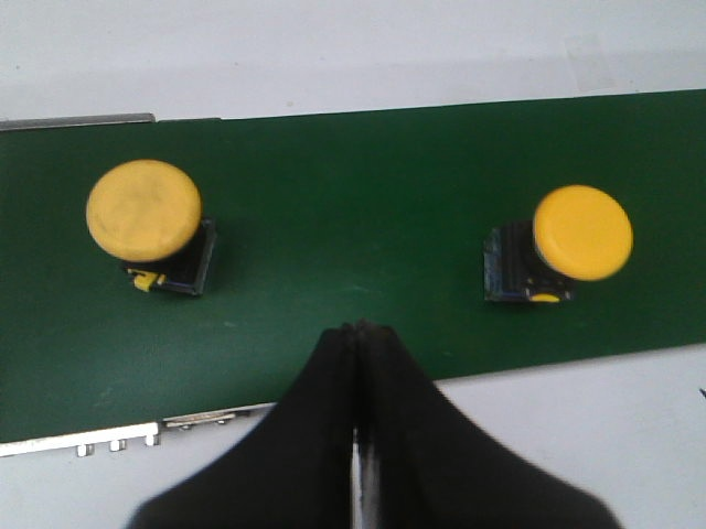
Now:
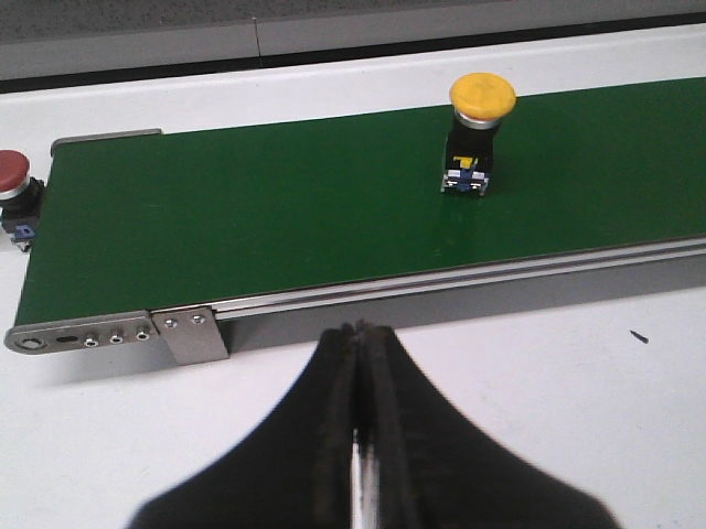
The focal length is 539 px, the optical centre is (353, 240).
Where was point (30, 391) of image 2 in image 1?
[4, 461]
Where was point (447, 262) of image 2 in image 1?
[537, 357]
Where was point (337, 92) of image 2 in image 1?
[372, 17]
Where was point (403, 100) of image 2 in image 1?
[458, 39]
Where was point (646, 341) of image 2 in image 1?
out of view
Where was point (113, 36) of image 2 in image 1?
out of view
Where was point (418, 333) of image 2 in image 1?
[469, 387]
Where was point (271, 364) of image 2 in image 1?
hidden
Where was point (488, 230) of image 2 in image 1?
[587, 309]
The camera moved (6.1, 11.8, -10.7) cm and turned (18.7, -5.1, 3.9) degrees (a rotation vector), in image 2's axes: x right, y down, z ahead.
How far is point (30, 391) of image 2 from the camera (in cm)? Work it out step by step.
Match in image 1: (4, 461)
Lens distortion: small
Corrected for the turn = (4, 461) rotated by (-18.7, 5.1, -3.9) degrees = (25, 714)
Disparity in y = 714 - 391 = 323 px
Pixels from centre = 714 - 240 = 474 px
Depth = (focal length * move down - pixels from centre * move ahead) / disparity = (539 * 11.8 - 474 * (-10.7)) / 323 = (6360.2 - (-5071.8)) / 323 = 11432 / 323 = 35.4 cm
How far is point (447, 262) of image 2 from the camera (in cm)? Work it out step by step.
Match in image 1: (537, 357)
Lens distortion: small
Corrected for the turn = (537, 357) rotated by (-18.7, 5.1, -3.9) degrees = (639, 555)
Disparity in y = 555 - 262 = 293 px
Pixels from centre = 555 - 240 = 315 px
Depth = (focal length * move down - pixels from centre * move ahead) / disparity = (539 * 11.8 - 315 * (-10.7)) / 293 = (6360.2 - (-3370.5)) / 293 = 9730.7 / 293 = 33.2 cm
